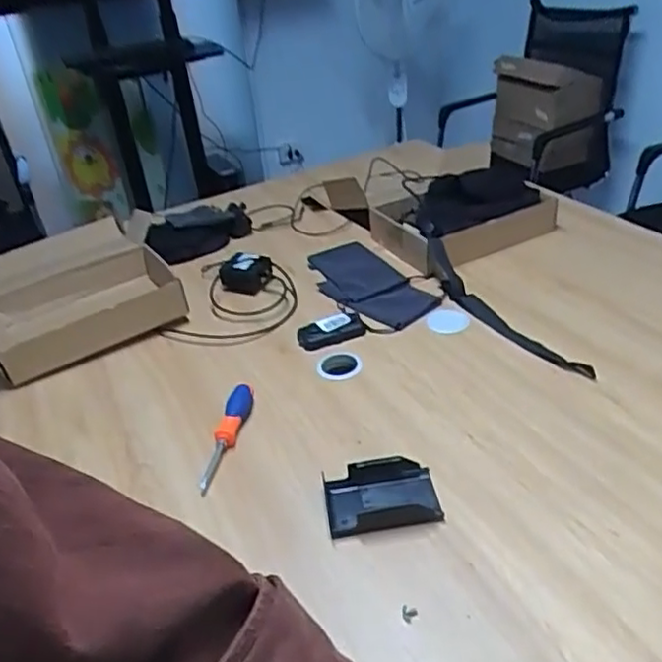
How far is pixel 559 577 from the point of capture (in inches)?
26.12

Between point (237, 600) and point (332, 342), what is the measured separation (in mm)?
750

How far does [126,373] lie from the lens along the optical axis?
1.068 meters

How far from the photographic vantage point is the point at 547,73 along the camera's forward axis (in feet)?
7.923

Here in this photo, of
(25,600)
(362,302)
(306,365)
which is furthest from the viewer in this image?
(362,302)

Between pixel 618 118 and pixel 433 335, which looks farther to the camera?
pixel 618 118

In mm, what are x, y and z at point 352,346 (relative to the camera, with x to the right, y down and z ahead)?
(34, 25, 1049)

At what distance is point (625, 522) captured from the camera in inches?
28.19

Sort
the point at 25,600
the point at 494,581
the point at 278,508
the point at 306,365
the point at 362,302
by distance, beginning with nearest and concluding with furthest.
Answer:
the point at 25,600
the point at 494,581
the point at 278,508
the point at 306,365
the point at 362,302

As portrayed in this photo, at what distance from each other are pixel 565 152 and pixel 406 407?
189.6cm

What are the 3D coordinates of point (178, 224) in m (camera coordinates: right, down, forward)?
(-0.357, -0.251, 1.526)

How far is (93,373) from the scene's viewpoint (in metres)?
1.096

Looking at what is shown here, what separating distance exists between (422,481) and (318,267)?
597 mm

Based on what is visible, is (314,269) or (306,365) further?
(314,269)

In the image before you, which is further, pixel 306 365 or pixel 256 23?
pixel 256 23

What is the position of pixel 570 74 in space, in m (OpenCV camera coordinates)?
(0.869, -0.930, 2.359)

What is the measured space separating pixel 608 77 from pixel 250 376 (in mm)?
2067

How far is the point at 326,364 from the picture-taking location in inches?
40.08

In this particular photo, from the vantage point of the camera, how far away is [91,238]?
1.453 metres

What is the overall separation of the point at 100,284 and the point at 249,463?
628 mm

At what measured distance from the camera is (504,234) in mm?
1265

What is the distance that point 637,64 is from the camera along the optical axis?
2.432 meters

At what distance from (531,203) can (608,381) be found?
47.6 cm
